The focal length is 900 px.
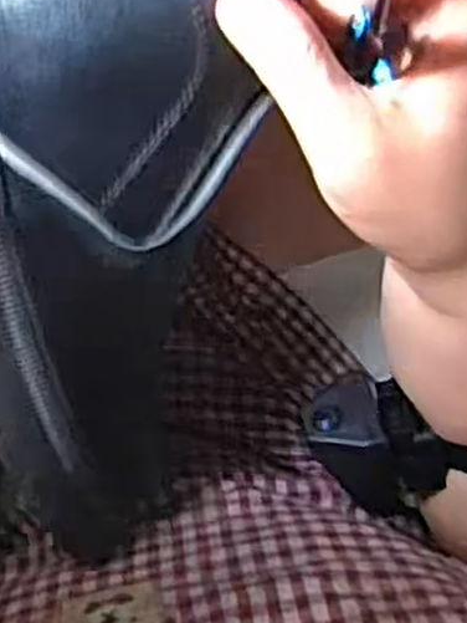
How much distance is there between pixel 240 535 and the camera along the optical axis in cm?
37.1

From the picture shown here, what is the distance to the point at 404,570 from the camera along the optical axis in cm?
33.5

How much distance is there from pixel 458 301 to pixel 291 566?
11.7 cm

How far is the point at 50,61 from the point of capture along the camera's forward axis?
0.228m

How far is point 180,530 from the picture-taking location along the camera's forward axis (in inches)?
15.04

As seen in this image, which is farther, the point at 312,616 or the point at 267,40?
the point at 312,616

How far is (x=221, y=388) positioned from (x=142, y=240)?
0.850ft

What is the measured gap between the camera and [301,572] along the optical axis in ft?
1.094

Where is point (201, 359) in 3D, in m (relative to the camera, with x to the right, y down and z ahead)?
(-0.019, 0.028, 0.533)

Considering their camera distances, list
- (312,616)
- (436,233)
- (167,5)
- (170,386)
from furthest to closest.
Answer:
(170,386), (312,616), (436,233), (167,5)

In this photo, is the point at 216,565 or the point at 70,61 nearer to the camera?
the point at 70,61

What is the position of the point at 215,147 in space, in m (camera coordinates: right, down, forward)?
(-0.005, -0.050, 0.269)

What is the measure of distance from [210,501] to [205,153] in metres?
0.184

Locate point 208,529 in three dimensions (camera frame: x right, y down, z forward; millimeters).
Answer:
(-11, 89, 380)

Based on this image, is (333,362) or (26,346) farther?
(333,362)

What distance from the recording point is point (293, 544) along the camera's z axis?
0.357m

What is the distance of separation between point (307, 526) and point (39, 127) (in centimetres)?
20.6

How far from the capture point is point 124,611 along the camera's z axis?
0.325 metres

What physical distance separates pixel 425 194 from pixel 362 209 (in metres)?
0.017

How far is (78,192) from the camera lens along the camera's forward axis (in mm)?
258

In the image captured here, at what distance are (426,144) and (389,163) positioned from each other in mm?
11

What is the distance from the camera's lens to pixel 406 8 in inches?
9.38

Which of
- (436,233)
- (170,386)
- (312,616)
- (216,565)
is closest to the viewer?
(436,233)
